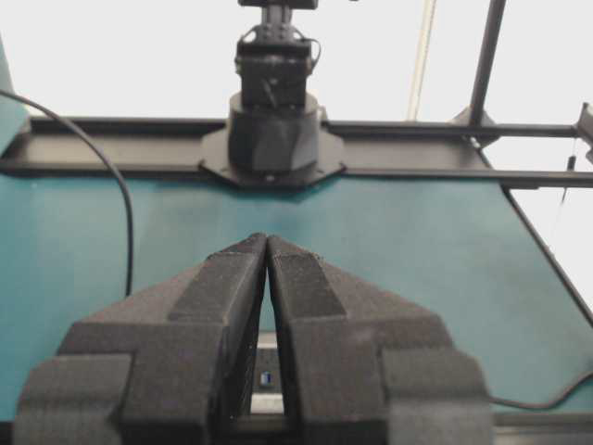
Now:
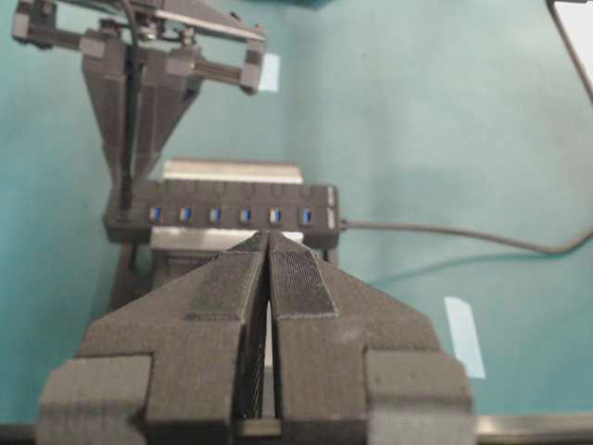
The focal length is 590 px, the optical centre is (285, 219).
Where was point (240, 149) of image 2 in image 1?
hidden
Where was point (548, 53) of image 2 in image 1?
[509, 231]
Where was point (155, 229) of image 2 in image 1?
hidden
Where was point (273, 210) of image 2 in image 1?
[264, 375]
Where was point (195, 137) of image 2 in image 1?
hidden
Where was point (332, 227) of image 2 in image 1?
hidden
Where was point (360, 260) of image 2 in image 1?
hidden
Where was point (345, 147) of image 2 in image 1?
hidden
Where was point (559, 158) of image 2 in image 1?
[531, 322]
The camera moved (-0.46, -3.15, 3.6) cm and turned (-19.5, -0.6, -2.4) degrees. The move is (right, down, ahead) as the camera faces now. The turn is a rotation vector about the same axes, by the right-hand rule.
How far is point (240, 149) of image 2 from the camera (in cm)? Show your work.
Same point in image 1: hidden, so can't triangulate
Estimated depth ≈ 52.8 cm
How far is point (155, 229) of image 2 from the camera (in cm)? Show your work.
Same point in image 1: hidden, so can't triangulate
Estimated depth ≈ 39.8 cm
